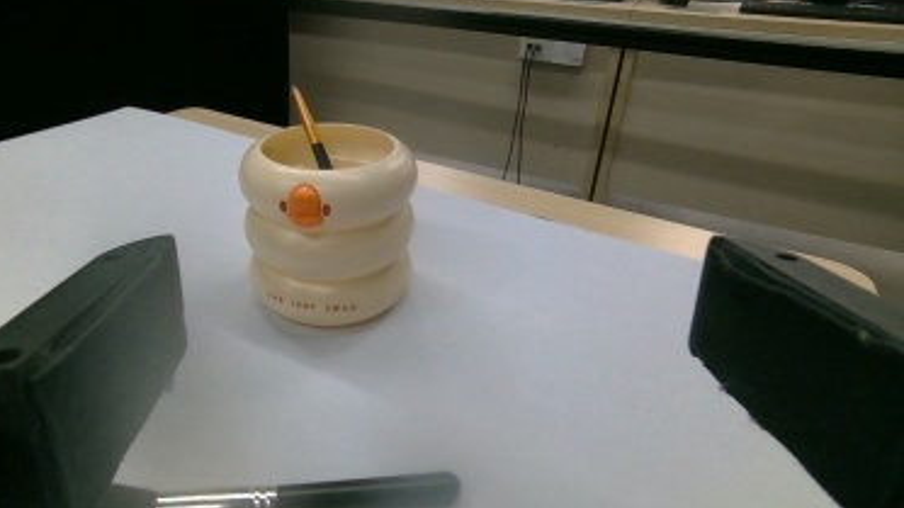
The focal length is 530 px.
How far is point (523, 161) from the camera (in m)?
1.59
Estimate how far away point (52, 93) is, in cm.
123.2
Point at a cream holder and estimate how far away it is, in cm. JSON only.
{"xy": [329, 217], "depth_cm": 27.0}
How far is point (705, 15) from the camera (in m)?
1.10
